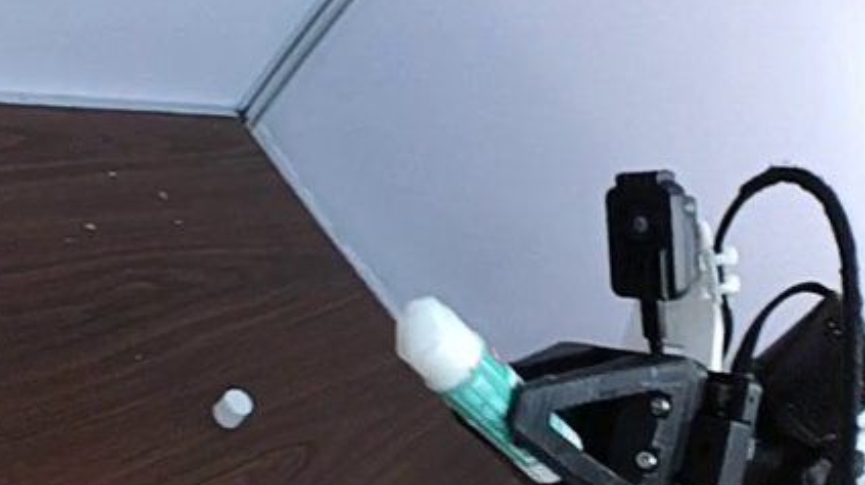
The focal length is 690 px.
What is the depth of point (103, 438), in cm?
41.0
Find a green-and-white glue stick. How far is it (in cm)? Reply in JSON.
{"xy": [442, 348], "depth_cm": 20.5}
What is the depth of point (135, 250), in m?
0.564
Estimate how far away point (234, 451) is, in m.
0.490
